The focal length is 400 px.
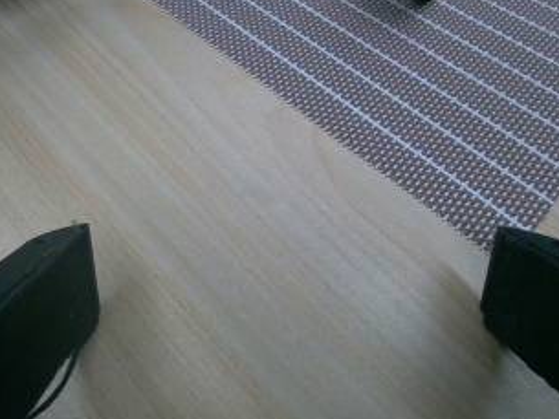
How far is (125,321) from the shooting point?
3.73 inches

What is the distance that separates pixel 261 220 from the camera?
0.108 metres

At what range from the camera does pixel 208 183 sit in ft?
0.370

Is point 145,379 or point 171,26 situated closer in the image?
point 145,379

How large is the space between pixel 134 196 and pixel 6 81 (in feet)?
0.214

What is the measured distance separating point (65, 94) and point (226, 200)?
0.217ft

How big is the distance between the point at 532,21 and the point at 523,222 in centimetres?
8.3

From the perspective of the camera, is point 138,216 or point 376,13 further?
point 376,13

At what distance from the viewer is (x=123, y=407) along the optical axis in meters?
0.087

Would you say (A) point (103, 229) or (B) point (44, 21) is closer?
(A) point (103, 229)

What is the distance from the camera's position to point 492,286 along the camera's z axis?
3.30 inches

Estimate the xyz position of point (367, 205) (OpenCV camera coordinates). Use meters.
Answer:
(0.024, -0.001, 0.112)

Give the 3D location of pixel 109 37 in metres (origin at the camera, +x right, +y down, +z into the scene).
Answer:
(-0.060, -0.061, 0.136)

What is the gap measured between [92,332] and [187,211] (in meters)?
0.039

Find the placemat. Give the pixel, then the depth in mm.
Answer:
[451, 110], 128 mm

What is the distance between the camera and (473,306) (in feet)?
0.333

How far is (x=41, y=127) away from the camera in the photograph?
0.388 ft

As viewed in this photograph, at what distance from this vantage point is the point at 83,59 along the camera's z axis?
0.131 metres
